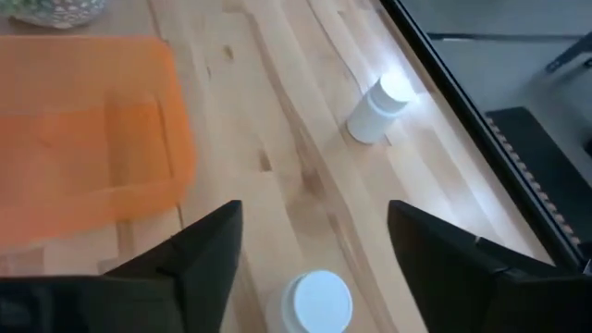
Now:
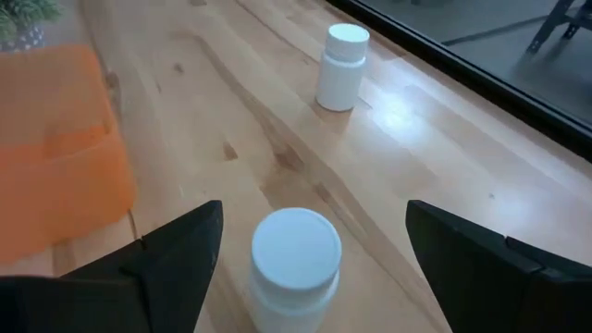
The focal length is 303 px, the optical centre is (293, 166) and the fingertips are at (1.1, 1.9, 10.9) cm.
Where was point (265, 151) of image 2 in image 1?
[295, 169]
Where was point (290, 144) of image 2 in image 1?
[317, 169]
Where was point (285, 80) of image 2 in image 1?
[323, 92]
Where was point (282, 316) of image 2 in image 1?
out of view
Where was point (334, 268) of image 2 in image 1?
[344, 325]
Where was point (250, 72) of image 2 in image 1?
[292, 72]
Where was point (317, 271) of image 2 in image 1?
[334, 327]
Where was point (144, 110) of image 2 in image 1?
[194, 96]
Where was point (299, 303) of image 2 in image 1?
out of view
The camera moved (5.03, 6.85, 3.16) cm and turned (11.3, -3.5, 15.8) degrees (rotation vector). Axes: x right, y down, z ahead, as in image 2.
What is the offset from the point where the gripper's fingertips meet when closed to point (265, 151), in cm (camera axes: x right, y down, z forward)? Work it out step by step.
Match in image 1: (295, 169)
Lens distortion: small
Without the rotation = (295, 169) rotated by (-11.3, 3.5, -15.8) degrees = (323, 226)
Shift in y = 226 - 151 = 75 px
Pixels from centre = 226 - 166 = 60 px
Depth = (focal length · move down - pixels from centre · move ahead) / shift = (303 · 6.85 - 60 · 3.16) / 75 = (2075.55 - 189.6) / 75 = 1885.95 / 75 = 25.1 cm
Right of the camera = (x - centre x) · depth / focal length = (265 - 293) · 25.1 / 303 = -2.3 cm
Down from the camera = (y - centre y) · depth / focal length = (151 - 166) · 25.1 / 303 = -1.2 cm
Offset = (right, down, depth) - fingertips = (-2.3, -1.2, 25.1) - (1.1, 1.9, 10.9) = (-3.4, -3.1, 14.2) cm
If I closed now, would that point be between the fingertips? no
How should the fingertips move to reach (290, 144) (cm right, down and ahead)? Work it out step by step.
Match in image 1: (317, 169)
Lens distortion: small
Without the rotation = (317, 169) rotated by (-11.3, 3.5, -15.8) degrees = (344, 220)
Shift in y = 220 - 144 = 76 px
Pixels from centre = 220 - 166 = 54 px
Depth = (focal length · move down - pixels from centre · move ahead) / shift = (303 · 6.85 - 54 · 3.16) / 76 = (2075.55 - 170.64) / 76 = 1904.91 / 76 = 25.1 cm
Right of the camera = (x - centre x) · depth / focal length = (290 - 293) · 25.1 / 303 = -0.2 cm
Down from the camera = (y - centre y) · depth / focal length = (144 - 166) · 25.1 / 303 = -1.8 cm
Offset = (right, down, depth) - fingertips = (-0.2, -1.8, 25.1) - (1.1, 1.9, 10.9) = (-1.3, -3.7, 14.2) cm
If I closed now, would that point be between the fingertips? no
